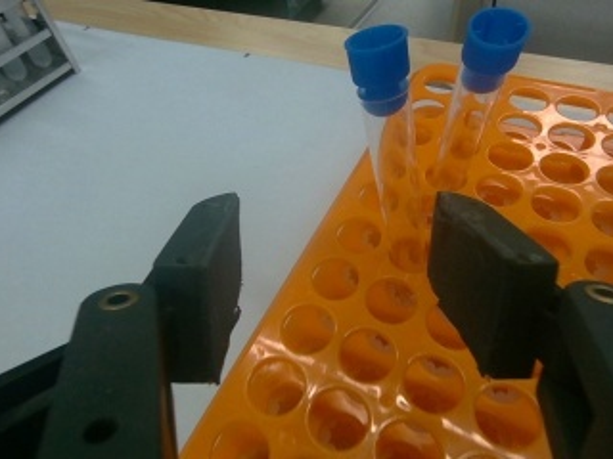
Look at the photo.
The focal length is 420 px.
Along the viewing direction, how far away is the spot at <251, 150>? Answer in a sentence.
The camera is 11.2 inches from the spot at <251, 150>.
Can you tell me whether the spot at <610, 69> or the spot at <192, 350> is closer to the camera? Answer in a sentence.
The spot at <192, 350> is closer to the camera.
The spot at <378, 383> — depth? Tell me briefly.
Roughly 5.3 inches from the viewpoint.
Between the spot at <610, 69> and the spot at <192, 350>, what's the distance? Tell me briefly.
Approximately 15.5 inches.
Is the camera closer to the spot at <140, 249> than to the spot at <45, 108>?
Yes
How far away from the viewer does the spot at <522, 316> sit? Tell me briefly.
Approximately 2.9 inches.
